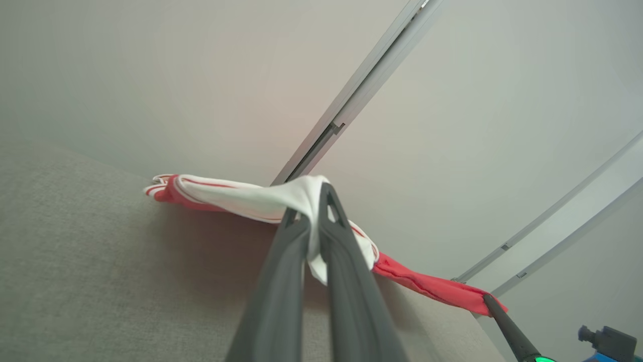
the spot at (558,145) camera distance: 81.3 centimetres
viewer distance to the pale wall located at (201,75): 46.6 centimetres
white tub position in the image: Not in frame
